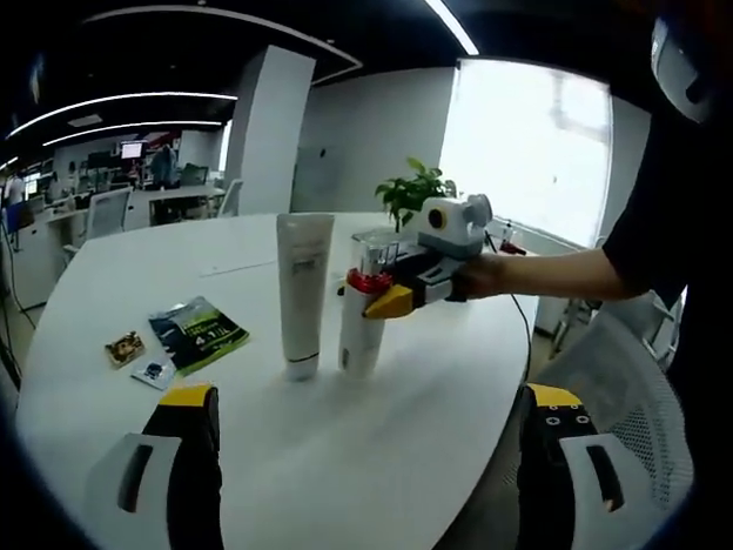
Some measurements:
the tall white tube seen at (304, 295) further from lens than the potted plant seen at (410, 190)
No.
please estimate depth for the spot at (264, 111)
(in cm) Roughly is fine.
About 227 centimeters.
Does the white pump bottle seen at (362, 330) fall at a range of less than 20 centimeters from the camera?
No.
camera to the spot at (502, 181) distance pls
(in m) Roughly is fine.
About 2.06 meters.
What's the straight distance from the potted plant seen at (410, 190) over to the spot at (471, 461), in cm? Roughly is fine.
About 100 centimeters.
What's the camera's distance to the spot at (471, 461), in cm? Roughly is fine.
About 18 centimeters.
